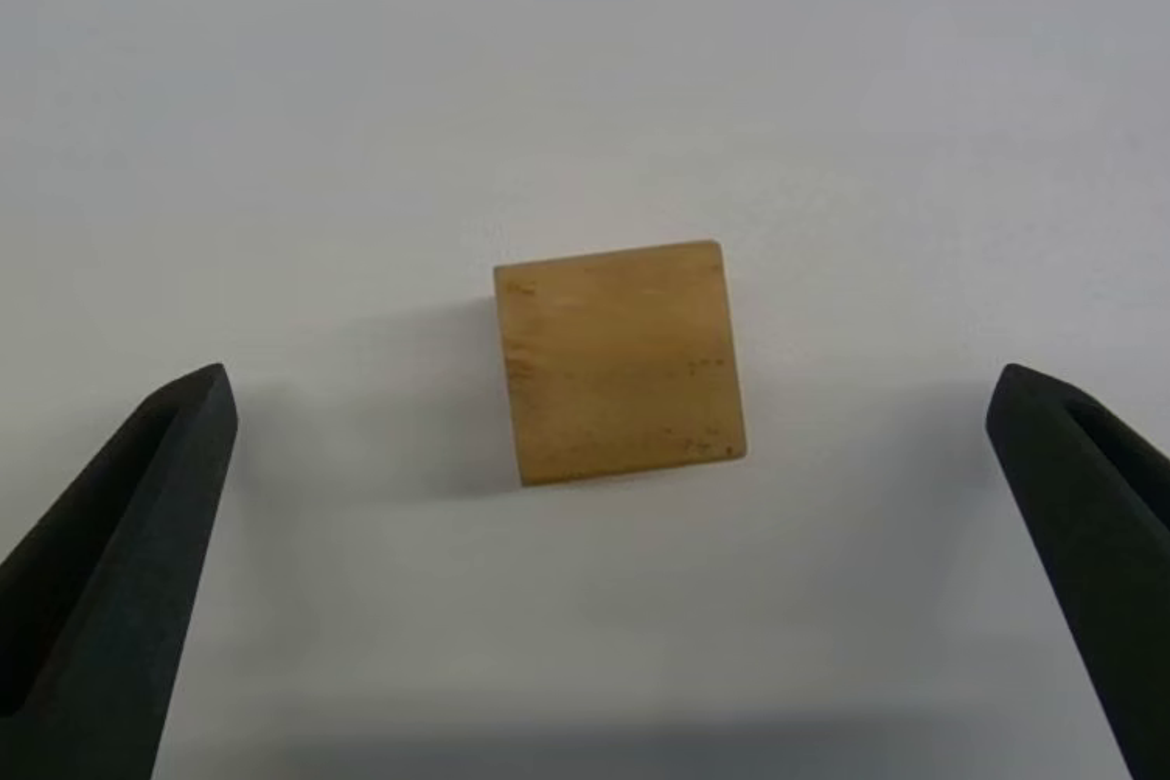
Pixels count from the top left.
Q1. Find the true width of the tan wooden cube seen at x=619, y=362. (Unit: cm) Reply in plain English.
A1. The tan wooden cube seen at x=619, y=362: about 2.8 centimetres.

Q2. Camera-to-tan wooden cube seen at x=619, y=362 range? (Unit: cm) Reply in plain English.
A2. I'd say 12.4 centimetres.

